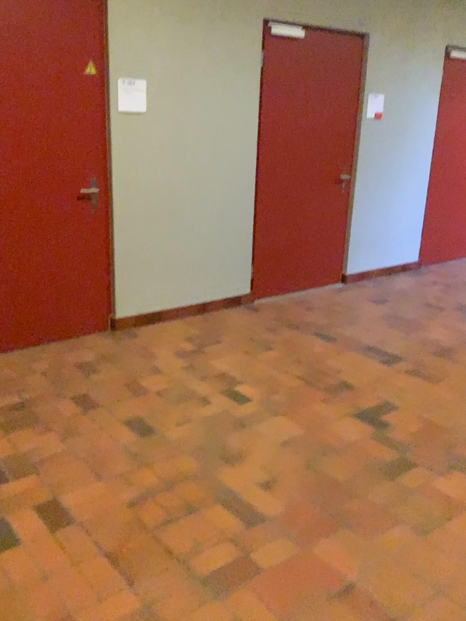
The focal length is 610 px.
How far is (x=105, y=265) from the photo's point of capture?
4236 mm

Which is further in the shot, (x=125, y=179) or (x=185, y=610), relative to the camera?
(x=125, y=179)

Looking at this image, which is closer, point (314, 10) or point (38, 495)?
point (38, 495)

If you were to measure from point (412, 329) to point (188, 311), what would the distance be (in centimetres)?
166

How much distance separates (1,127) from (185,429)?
207cm

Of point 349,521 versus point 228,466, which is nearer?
point 349,521

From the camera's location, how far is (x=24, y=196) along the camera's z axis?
375cm

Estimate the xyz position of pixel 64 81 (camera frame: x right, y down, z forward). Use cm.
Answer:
(-103, -140, 372)

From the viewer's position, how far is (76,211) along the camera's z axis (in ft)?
13.1

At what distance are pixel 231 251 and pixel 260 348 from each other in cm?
109

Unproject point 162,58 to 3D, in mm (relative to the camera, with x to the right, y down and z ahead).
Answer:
(-472, -1684, 4061)

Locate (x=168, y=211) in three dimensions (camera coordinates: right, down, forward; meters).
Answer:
(-0.47, -0.72, 4.42)

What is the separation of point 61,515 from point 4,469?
0.45 metres

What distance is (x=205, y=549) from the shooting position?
7.26 feet

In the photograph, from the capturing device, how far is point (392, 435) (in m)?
3.13

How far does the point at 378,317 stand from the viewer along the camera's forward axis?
4.69 metres

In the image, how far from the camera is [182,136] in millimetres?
4324

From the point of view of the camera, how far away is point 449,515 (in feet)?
8.09

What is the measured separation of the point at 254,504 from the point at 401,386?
60.1 inches

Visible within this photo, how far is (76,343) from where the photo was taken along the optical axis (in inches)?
163

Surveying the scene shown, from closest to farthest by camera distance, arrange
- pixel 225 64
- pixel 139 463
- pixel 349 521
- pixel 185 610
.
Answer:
pixel 185 610, pixel 349 521, pixel 139 463, pixel 225 64

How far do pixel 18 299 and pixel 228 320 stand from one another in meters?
1.50

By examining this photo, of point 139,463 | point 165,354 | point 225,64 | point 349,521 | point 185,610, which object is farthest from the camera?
point 225,64
